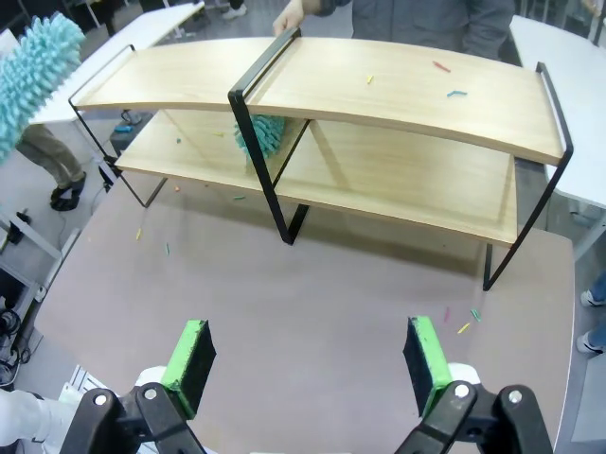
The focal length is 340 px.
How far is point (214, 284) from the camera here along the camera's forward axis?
26.37 inches

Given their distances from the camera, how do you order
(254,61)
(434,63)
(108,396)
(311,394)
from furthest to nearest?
(311,394), (254,61), (434,63), (108,396)

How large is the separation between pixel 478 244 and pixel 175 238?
25.61 inches

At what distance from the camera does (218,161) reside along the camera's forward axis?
24.68 inches

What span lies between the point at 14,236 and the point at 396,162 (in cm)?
305.6

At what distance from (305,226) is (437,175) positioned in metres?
0.29

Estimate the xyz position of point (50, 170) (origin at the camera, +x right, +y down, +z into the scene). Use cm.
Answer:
(-179.4, -44.5, 193.9)

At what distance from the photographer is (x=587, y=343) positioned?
1102 millimetres

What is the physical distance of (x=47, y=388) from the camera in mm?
1483

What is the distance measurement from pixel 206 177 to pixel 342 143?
0.832 feet

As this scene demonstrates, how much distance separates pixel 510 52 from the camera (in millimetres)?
1379

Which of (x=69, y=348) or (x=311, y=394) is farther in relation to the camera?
(x=69, y=348)

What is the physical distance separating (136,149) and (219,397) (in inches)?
21.75

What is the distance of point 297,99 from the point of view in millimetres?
396

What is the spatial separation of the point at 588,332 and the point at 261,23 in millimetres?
3898

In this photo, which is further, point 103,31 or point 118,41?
point 103,31

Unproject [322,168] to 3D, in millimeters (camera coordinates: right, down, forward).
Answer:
(32, -109, 570)

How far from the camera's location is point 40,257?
198.2cm

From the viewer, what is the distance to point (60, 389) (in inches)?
58.19

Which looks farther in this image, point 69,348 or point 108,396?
point 69,348

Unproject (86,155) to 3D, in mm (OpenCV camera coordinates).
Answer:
(-1856, -667, 2477)

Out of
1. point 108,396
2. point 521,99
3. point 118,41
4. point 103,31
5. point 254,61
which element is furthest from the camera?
point 103,31

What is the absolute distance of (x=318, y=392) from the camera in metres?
0.53
